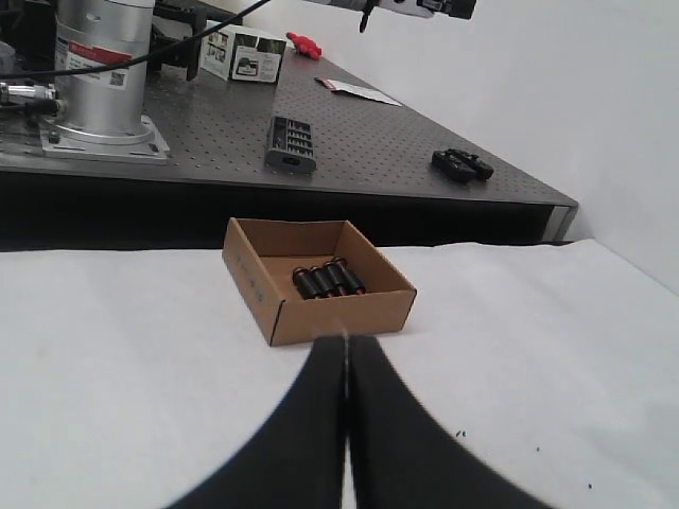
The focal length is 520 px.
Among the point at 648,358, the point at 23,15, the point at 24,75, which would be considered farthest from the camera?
the point at 23,15

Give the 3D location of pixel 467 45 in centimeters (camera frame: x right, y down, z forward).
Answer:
(28.3, -41.6, 117.2)

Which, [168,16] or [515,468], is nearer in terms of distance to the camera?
[515,468]

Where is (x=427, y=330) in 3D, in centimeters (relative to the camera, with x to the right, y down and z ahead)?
(9.2, 10.5, 55.6)

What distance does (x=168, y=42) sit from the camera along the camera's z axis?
907 millimetres

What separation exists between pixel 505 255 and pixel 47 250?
609 millimetres

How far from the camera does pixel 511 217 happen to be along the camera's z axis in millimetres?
906

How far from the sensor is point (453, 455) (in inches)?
2.81

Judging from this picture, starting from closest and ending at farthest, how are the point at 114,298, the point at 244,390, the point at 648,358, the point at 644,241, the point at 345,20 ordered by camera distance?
the point at 244,390, the point at 114,298, the point at 648,358, the point at 644,241, the point at 345,20

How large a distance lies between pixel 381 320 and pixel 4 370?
1.023ft

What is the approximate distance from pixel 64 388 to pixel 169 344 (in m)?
0.085

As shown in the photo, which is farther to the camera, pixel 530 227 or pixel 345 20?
pixel 345 20

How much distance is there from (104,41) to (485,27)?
32.83 inches

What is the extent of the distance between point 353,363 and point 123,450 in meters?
0.299

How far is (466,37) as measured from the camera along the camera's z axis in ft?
3.851

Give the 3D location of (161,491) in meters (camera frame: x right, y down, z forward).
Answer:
(-0.108, 0.157, 0.320)

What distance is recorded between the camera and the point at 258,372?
1.415 ft

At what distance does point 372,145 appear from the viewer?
3.059 ft

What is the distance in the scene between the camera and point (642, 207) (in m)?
0.873

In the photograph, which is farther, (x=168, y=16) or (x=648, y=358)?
(x=168, y=16)

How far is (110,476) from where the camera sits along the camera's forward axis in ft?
1.049

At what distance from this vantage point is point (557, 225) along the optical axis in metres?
0.978

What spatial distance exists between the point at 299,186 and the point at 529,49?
0.638 metres
